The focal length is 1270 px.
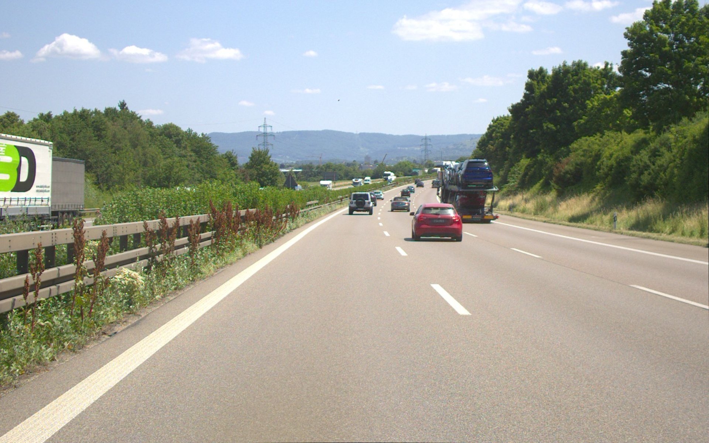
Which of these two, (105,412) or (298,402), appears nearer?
(105,412)

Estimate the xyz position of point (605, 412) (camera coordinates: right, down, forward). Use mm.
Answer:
(1880, 1439, 9385)

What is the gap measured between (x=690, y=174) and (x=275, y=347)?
195 feet

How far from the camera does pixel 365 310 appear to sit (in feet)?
58.8

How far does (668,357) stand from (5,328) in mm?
6683

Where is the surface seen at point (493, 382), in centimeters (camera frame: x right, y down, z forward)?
(122, 141, 1087)

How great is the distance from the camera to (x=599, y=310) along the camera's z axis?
1826 cm

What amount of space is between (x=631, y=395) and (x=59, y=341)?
5830mm

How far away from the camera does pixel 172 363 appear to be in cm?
1195

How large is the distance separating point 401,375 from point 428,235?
3465cm

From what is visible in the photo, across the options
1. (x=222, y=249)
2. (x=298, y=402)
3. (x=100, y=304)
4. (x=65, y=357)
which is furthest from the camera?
(x=222, y=249)

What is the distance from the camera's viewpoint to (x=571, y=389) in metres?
10.3

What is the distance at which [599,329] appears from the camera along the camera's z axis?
15491 mm

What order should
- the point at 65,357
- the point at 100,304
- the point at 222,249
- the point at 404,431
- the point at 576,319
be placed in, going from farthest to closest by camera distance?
the point at 222,249
the point at 576,319
the point at 100,304
the point at 65,357
the point at 404,431

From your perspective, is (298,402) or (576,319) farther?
(576,319)

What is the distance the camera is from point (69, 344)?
41.3 feet

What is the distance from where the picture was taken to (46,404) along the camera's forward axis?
949cm

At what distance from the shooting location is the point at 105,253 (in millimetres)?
16761

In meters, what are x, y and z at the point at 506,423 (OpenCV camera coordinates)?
(1.07, 1.43, 8.82)

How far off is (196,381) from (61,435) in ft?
8.22

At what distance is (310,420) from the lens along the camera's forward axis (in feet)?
29.4

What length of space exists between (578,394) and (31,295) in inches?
229

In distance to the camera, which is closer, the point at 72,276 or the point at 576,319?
the point at 72,276
